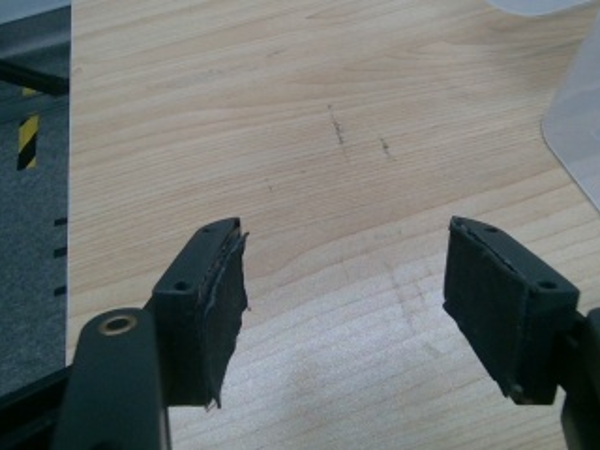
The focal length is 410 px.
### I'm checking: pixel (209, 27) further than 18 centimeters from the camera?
Yes.

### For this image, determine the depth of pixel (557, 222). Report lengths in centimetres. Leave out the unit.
18.3

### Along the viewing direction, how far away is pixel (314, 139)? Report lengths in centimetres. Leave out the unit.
22.0

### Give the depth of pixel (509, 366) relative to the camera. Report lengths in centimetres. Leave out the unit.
7.6

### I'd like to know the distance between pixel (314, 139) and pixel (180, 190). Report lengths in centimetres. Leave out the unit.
7.6

